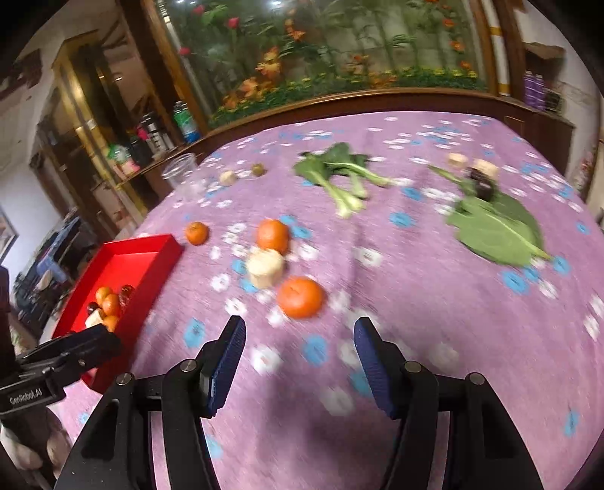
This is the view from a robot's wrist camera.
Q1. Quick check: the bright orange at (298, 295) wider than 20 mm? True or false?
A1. True

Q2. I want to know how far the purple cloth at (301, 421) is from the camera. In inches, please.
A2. 5 in

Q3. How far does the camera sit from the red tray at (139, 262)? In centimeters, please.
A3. 32 cm

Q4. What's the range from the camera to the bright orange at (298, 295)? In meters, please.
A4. 0.17 m

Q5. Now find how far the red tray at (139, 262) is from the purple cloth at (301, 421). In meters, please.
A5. 0.35 m

